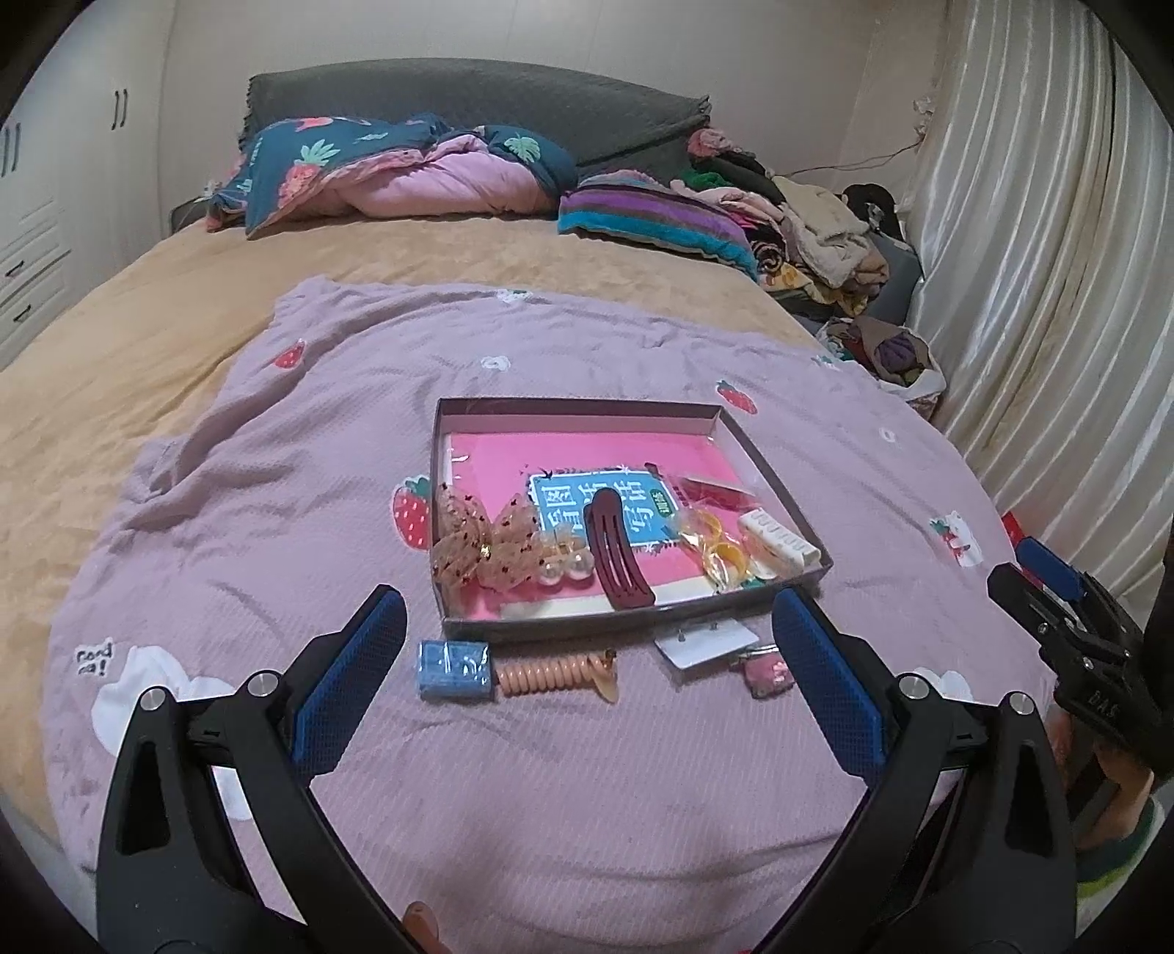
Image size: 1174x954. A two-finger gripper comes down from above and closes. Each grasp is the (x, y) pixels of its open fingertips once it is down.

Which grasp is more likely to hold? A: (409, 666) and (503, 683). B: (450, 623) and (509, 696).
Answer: A

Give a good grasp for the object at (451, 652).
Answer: [[393, 673], [518, 674]]

